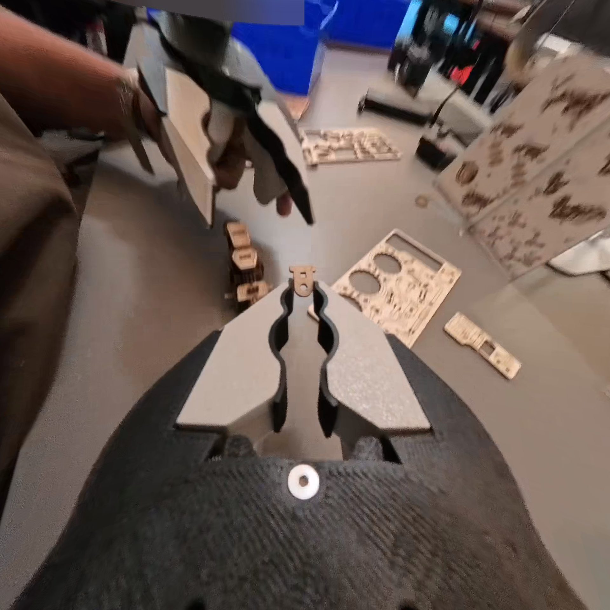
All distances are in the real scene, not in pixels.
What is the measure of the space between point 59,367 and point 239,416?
191mm

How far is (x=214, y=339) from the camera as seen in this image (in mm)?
91

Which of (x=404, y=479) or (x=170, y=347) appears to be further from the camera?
(x=170, y=347)

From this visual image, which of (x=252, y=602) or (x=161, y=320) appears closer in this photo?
(x=252, y=602)

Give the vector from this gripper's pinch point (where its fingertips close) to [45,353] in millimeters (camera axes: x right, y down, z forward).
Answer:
(-170, 46, 15)

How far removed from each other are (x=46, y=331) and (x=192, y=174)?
0.144 meters

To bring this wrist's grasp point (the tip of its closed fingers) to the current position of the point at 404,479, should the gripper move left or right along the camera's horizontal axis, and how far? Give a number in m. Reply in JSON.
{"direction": "right", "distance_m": 0.019}

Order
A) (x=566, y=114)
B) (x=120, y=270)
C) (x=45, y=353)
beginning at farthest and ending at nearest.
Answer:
(x=566, y=114)
(x=120, y=270)
(x=45, y=353)

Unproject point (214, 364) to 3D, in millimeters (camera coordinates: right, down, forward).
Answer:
(-29, 19, 81)

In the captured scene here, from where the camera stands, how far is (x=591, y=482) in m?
0.188

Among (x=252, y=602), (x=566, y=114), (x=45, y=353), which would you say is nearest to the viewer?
(x=252, y=602)

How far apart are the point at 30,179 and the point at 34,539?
218 mm

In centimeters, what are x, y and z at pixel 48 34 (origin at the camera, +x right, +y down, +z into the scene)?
(-22.8, -24.0, 22.7)

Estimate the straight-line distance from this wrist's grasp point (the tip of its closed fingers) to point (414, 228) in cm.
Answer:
23.5

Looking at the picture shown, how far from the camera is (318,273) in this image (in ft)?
0.853

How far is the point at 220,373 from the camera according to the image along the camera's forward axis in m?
0.078

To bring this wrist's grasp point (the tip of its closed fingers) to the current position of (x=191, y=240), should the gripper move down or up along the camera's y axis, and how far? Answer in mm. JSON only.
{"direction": "up", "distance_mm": 50}

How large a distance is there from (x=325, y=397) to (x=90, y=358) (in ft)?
0.642

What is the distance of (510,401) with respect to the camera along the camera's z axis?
213 mm

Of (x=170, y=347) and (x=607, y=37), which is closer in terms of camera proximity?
(x=170, y=347)

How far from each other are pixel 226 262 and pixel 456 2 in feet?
9.120

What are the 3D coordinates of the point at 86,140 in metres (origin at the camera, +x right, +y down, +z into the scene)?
(-1.059, -0.798, 1.240)

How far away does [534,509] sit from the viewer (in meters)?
0.173

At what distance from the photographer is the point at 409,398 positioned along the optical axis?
0.232 feet

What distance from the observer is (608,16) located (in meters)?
0.256

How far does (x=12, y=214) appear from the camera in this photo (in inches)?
6.18

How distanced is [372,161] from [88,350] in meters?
0.425
